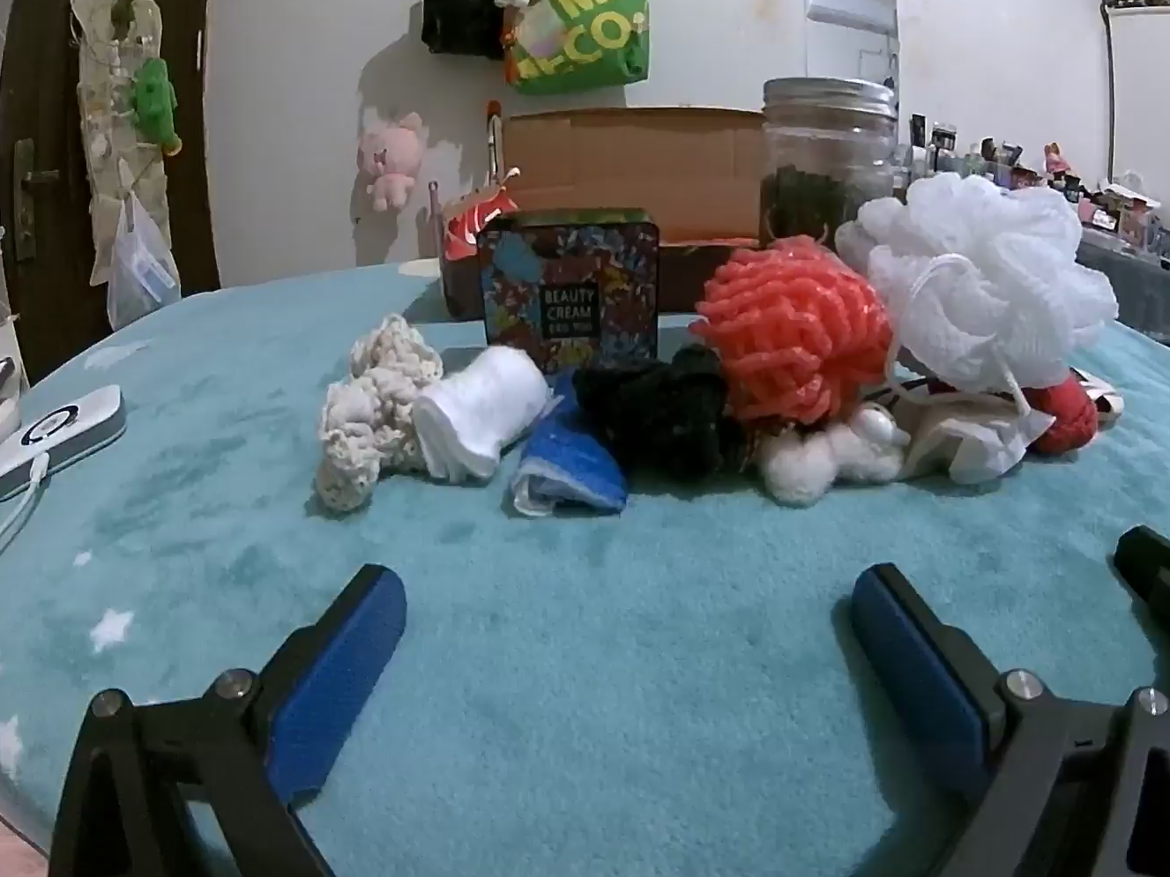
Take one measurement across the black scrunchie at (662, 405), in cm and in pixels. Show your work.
Actual size ~ 3.7 cm
Opposite edges: (595, 436), (726, 407)
Size in pixels = sqrt((726 - 595)**2 + (436 - 407)**2) = 134 px
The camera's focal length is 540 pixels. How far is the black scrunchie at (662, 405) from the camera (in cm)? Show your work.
Distance from the camera = focal length * actual size / size in pixels = 540 * 3.7 / 134 = 14.9 cm
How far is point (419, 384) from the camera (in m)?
0.154
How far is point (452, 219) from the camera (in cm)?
27.1
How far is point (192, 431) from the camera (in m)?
0.179
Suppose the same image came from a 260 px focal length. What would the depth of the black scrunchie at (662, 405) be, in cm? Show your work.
Distance from the camera = focal length * actual size / size in pixels = 260 * 3.7 / 134 = 7.2 cm
